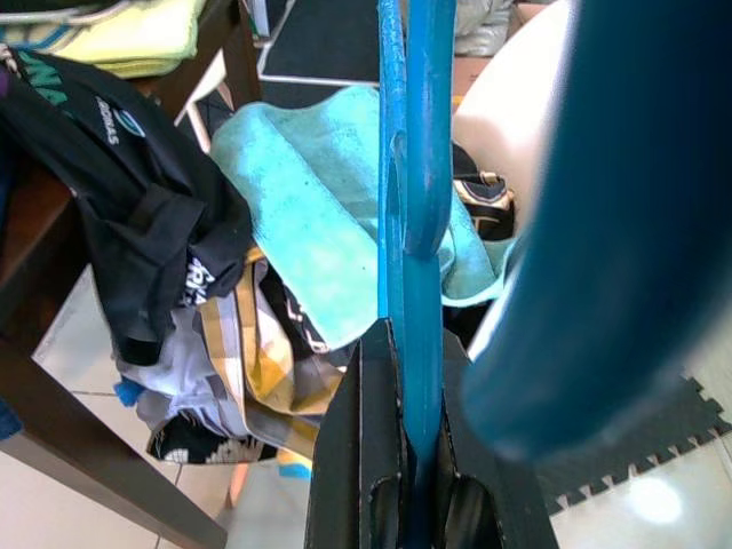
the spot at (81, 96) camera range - 37.6 cm
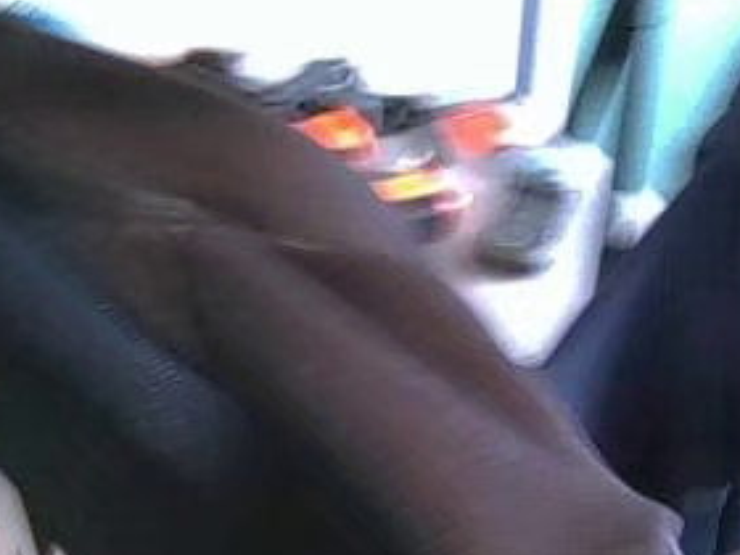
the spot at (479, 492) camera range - 8.8 cm
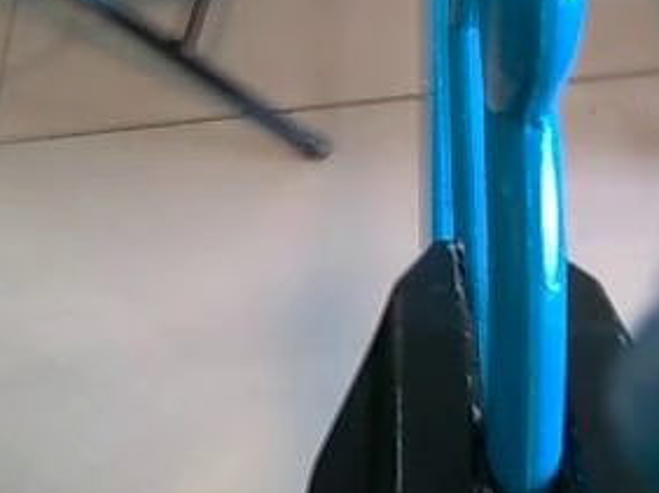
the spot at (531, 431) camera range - 7.2 cm
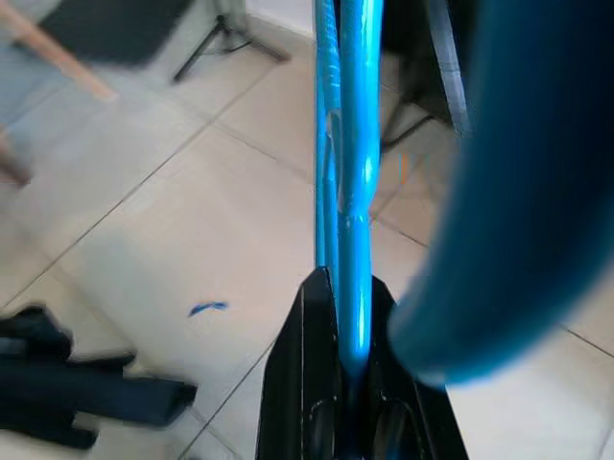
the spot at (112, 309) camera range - 89.8 cm
